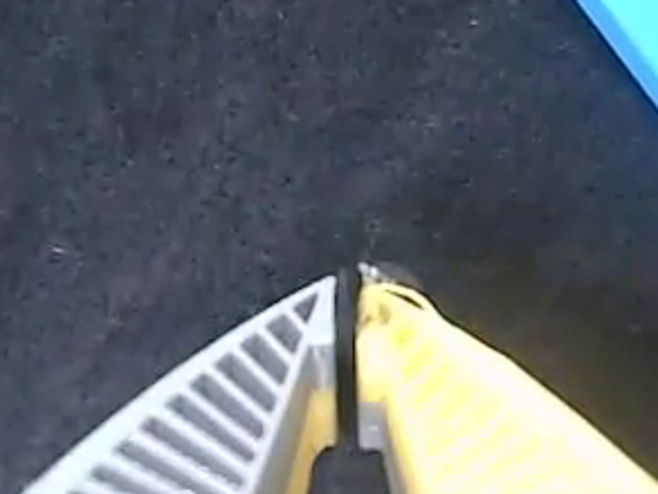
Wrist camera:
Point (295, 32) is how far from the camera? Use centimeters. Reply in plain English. Looking through the camera, point (295, 32) is about 15.3 cm away.
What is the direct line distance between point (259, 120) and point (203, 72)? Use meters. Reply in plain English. The actual distance between point (259, 120) and point (203, 72) is close to 0.011 m.
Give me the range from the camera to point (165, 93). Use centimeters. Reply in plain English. Seen from the camera, point (165, 93) lies at a depth of 15.3 cm.
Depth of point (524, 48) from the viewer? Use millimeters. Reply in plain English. Point (524, 48) is at a depth of 151 mm.
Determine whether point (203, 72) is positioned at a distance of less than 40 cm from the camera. Yes
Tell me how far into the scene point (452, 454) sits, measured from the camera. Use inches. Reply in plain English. In camera coordinates, point (452, 454) has a depth of 4.0 in.
